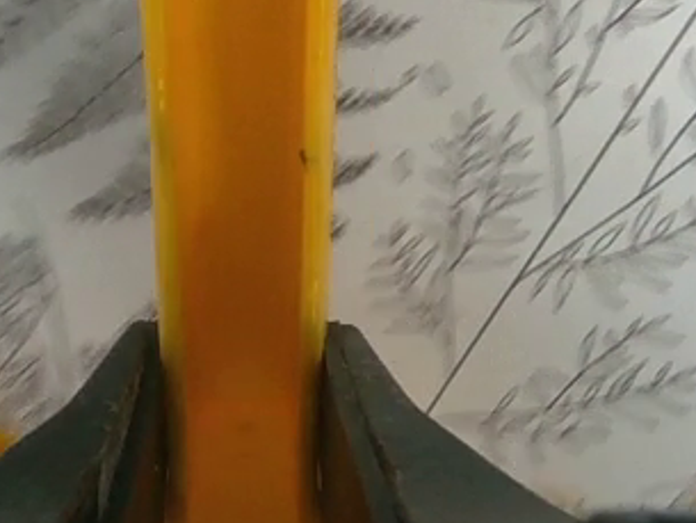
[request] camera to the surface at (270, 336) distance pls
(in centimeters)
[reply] 11.8cm
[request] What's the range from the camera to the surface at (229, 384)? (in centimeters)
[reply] 12.0cm
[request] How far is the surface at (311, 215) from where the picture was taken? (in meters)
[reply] 0.113m
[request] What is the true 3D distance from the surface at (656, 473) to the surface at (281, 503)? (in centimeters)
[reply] 10.1cm
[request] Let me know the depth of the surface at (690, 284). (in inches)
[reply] 7.1in
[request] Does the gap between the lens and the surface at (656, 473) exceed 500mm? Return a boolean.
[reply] false
